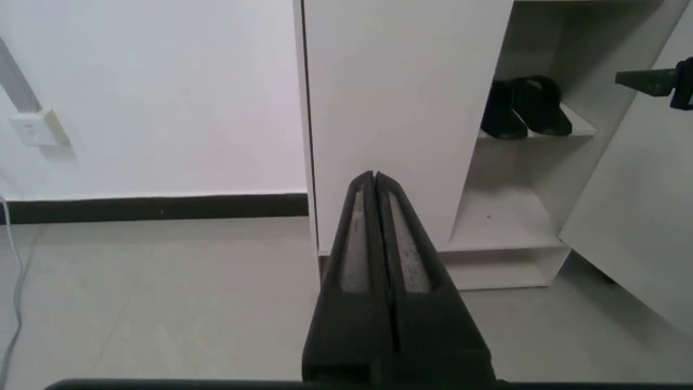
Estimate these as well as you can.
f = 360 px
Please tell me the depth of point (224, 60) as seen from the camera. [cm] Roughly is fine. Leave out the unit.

60

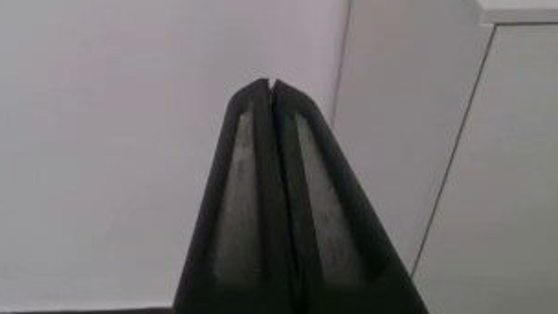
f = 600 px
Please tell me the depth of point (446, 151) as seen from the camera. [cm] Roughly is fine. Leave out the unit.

37

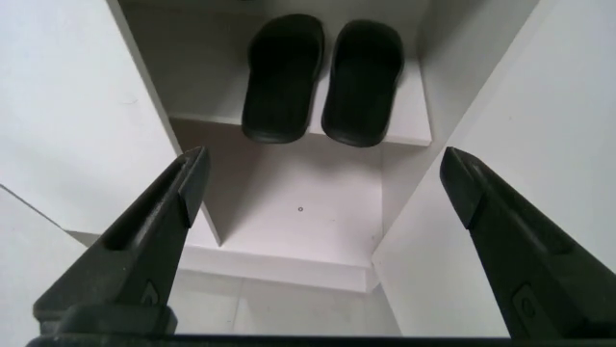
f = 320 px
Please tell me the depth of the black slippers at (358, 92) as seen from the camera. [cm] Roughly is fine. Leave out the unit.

34

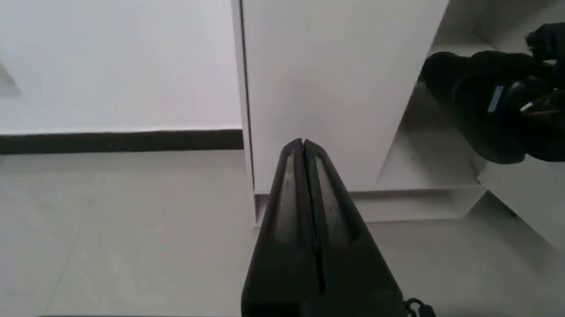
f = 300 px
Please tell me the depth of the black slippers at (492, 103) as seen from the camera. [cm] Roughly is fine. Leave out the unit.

34

